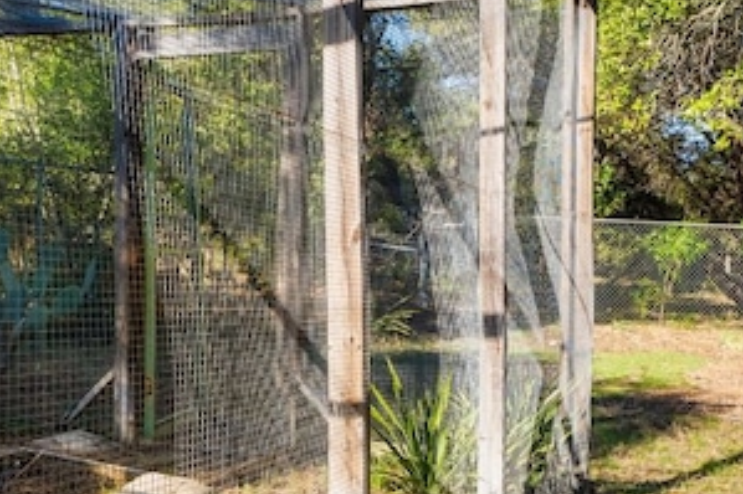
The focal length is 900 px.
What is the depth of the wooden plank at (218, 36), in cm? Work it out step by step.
Edge pixels: (134, 46), (300, 33)
True span ≈ 35.3 cm
Span in pixels = sqrt((300 - 134)^2 + (46 - 33)^2) = 167 px
Distance from the camera = focal length * true span / span in pixels = 900 * 35.3 / 167 = 190.2 cm
